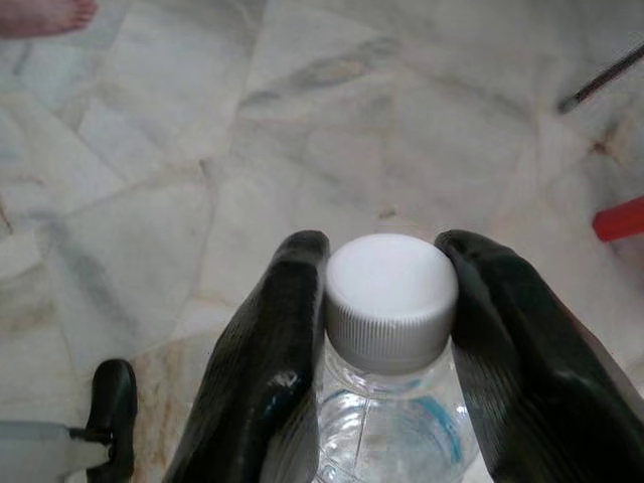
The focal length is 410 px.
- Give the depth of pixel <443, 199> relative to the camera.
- 832 millimeters
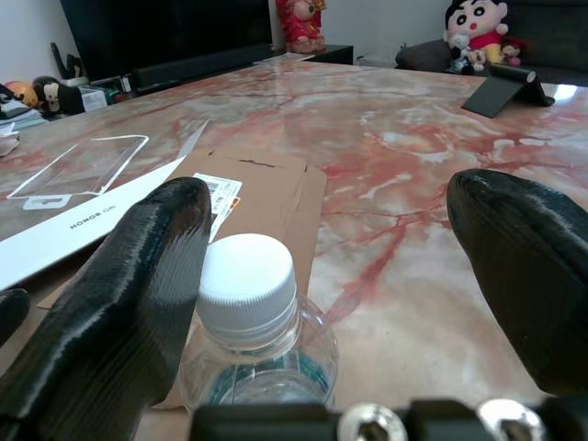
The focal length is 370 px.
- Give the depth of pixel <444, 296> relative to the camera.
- 257 millimeters
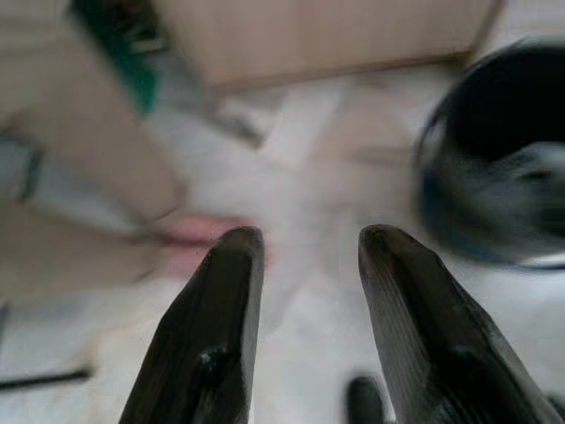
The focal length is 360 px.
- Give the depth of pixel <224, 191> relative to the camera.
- 797 millimeters
